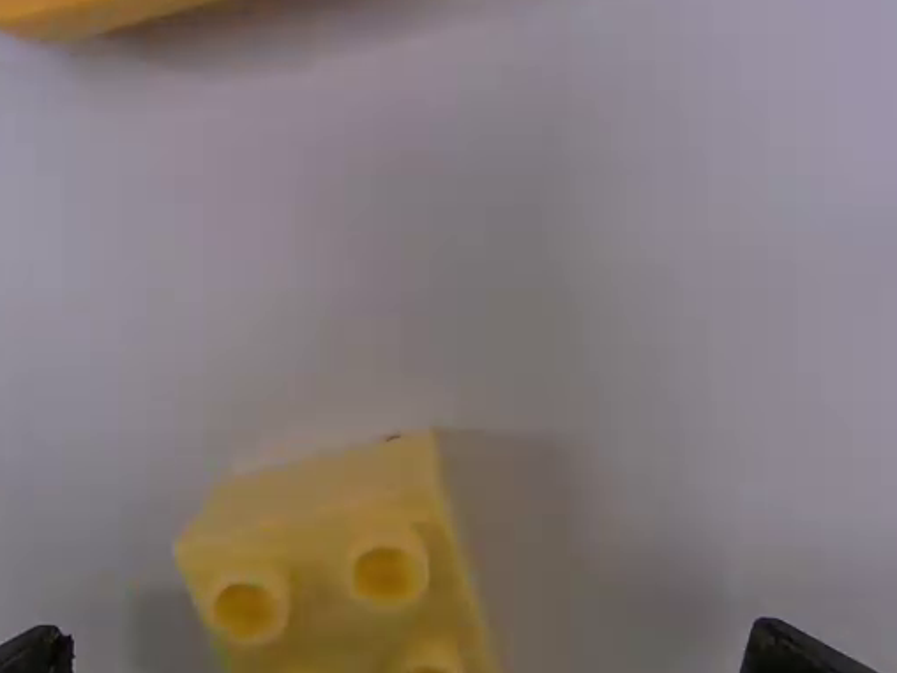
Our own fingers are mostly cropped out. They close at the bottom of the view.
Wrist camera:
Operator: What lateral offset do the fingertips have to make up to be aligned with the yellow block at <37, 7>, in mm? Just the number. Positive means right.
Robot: -35
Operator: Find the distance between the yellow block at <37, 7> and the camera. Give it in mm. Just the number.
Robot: 64
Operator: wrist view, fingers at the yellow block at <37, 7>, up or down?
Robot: up
